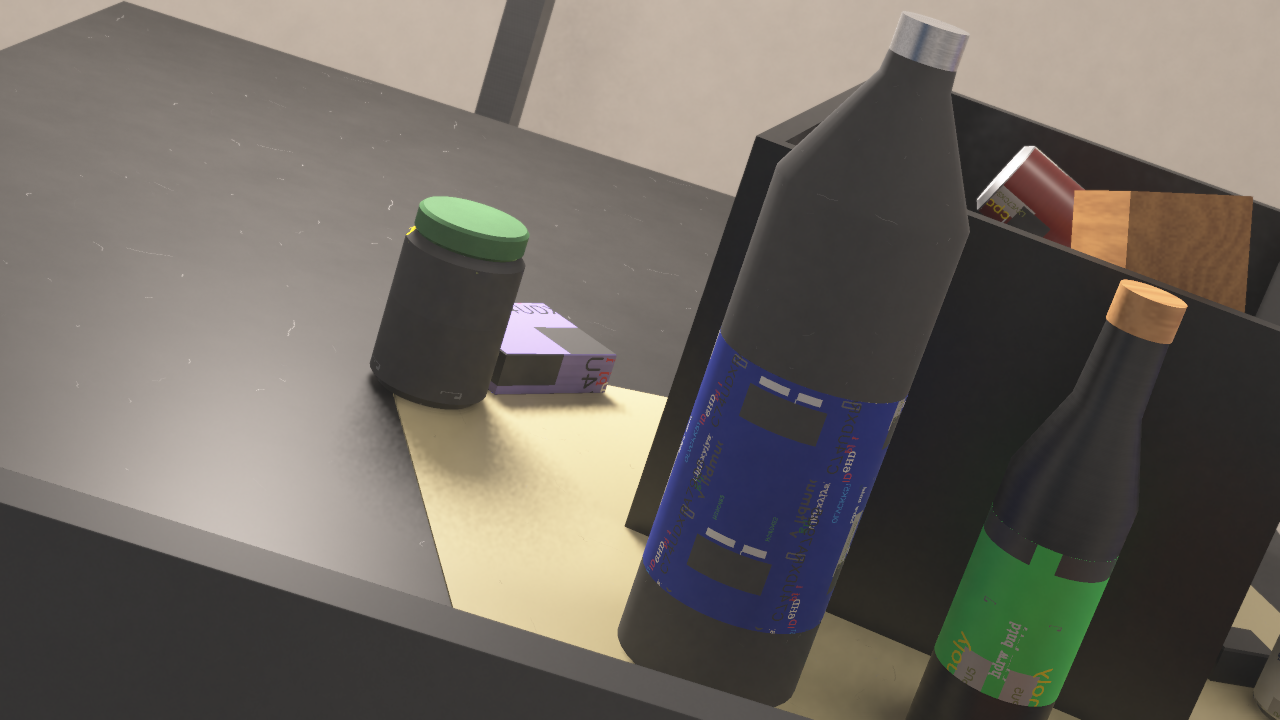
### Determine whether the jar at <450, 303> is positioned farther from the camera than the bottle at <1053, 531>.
Yes.

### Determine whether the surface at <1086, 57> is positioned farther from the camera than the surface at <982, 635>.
Yes.

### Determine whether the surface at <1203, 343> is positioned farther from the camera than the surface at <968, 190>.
No.

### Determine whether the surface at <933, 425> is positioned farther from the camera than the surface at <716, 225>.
No.

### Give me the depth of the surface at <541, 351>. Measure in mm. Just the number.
1133

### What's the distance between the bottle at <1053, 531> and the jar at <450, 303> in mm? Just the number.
376

